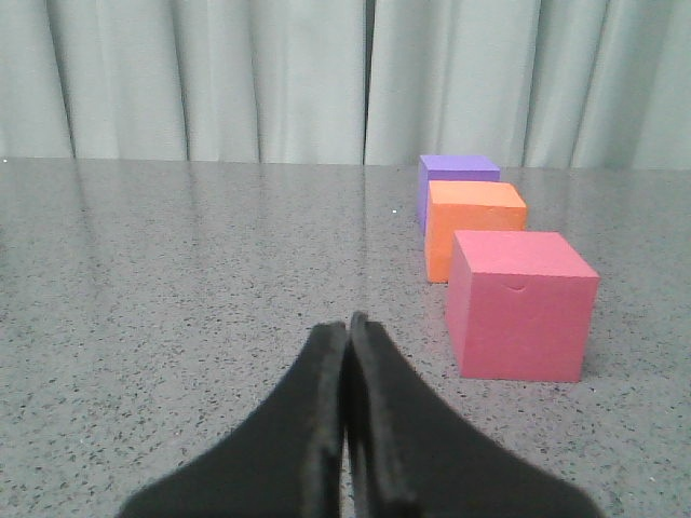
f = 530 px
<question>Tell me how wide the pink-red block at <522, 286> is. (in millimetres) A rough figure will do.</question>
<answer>79</answer>
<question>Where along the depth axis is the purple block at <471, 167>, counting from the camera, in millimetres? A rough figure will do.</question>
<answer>462</answer>
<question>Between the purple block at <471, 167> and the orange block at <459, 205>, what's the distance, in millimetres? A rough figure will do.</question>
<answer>111</answer>
